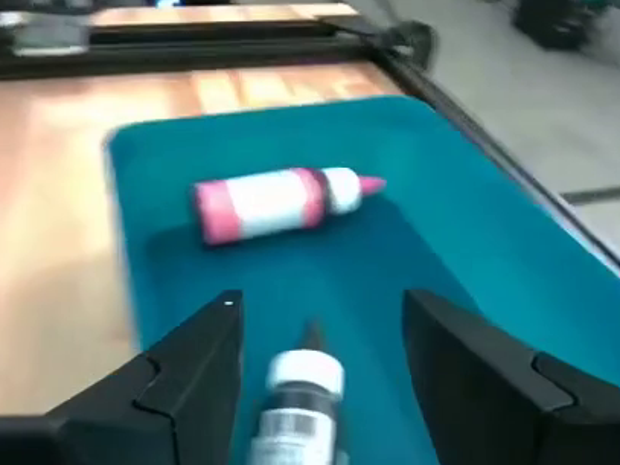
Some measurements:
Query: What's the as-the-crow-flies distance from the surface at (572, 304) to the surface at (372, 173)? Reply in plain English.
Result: I'd say 14.9 cm.
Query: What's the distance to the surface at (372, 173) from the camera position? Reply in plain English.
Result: Depth: 33.0 cm.
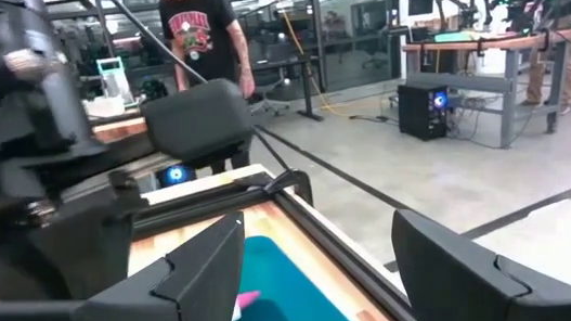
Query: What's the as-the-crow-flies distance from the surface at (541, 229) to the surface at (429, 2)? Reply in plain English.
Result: I'd say 277.6 cm.
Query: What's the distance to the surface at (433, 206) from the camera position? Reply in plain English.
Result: Depth: 210.0 cm.
